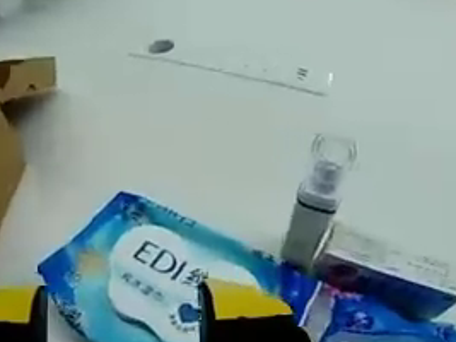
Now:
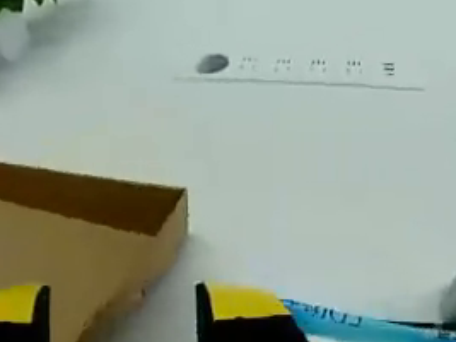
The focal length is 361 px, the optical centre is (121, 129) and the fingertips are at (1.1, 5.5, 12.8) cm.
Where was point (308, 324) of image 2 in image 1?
[159, 218]
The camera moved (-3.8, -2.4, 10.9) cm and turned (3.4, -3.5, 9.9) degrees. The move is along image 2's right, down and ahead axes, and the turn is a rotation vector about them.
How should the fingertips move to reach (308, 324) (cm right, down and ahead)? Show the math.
In image 1: (159, 218)
Lens distortion: too large to triangulate
Estimated depth ≈ 14.7 cm
Right of the camera ≈ 9.6 cm
Down from the camera ≈ 10.0 cm
From the fingertips = (right, down, depth) − fingertips = (9.6, 10.0, 14.7) − (1.1, 5.5, 12.8) = (8.5, 4.5, 1.9) cm
If I closed now, would that point be between the fingertips? no
